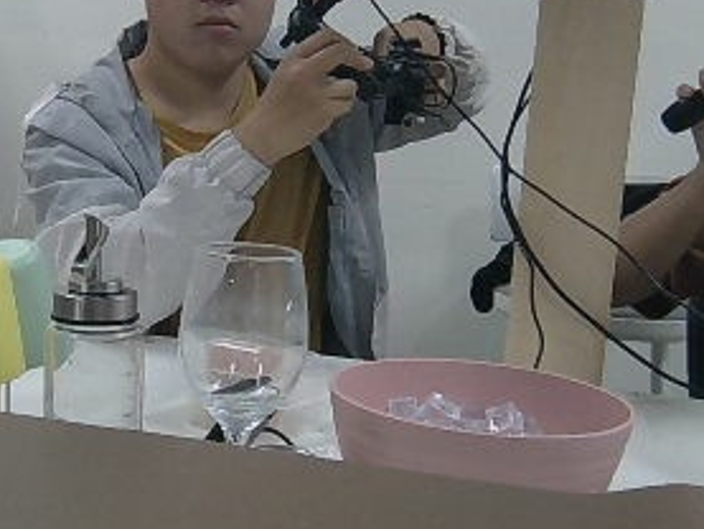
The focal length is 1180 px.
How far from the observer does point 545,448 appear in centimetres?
70.6

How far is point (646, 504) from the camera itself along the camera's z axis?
56.8 centimetres

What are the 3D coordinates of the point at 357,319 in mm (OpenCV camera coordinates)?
(5, 63, 1373)

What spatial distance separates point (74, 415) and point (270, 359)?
0.389ft

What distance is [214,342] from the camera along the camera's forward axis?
68.5 centimetres

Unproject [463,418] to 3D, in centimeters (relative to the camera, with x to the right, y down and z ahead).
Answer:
(7.8, 10.9, 85.1)

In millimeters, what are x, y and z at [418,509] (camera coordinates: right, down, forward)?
(30, 112, 543)

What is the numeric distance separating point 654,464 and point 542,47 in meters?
0.404

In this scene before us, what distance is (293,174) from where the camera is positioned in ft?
4.441

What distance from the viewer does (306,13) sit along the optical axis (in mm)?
1269

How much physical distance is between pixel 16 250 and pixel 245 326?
0.242 m

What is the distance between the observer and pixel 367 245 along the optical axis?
137.3 cm

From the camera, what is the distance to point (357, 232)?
4.480 ft

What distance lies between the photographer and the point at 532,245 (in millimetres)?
1168

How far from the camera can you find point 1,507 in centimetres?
49.5
